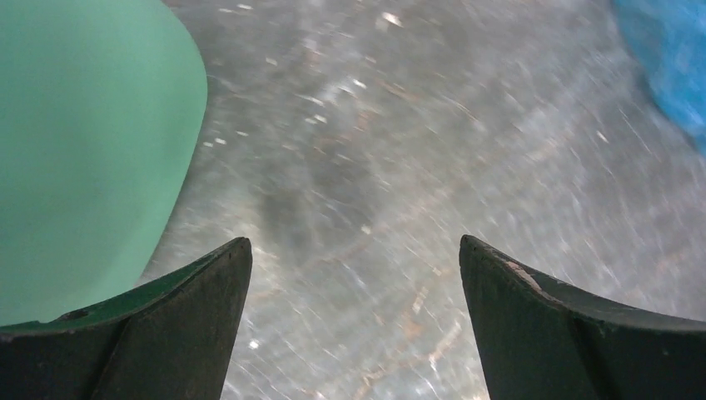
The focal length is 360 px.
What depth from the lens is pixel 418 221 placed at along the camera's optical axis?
0.234m

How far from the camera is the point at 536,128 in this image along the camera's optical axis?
0.762 feet

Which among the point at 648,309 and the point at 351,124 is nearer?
the point at 351,124

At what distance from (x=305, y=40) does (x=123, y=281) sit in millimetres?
184

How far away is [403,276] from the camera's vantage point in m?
0.239

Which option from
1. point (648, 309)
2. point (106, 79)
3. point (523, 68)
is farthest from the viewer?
point (648, 309)

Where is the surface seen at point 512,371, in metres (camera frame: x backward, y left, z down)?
(-0.099, -0.042, 0.047)

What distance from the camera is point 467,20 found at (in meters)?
0.217

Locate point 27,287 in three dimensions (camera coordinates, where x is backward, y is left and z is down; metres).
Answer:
(-0.213, 0.198, 0.052)

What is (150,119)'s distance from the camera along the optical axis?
0.679 ft

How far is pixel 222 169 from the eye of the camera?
0.709ft

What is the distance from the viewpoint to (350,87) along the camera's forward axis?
21.6 cm

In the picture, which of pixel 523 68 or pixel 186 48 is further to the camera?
pixel 523 68

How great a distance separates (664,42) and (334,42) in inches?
7.70

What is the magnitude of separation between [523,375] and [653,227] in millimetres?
232

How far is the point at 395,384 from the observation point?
0.822 ft

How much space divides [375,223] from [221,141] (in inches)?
4.20
